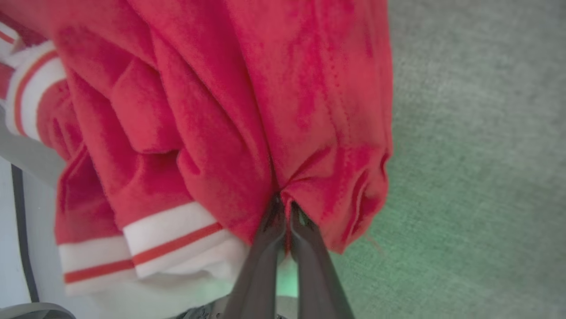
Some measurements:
### What's the range from the camera to the green glow at (398, 266)?
89 millimeters

### Work out how far point (468, 162) is from the camera's viewpoint.
72 millimeters

### Tell me the distance from the viewpoint to point (418, 32).
67 millimeters

### what is distance of point (479, 44) to the camera
63 millimeters

### How far away from the viewer does point (453, 110) sit?
69 millimeters

### What's the depth to point (502, 130)?
67 millimeters

### What's the distance to point (435, 191) from the camera position?
77 millimeters

### Where along the depth axis is point (428, 208), counting from the camera?
80 millimeters

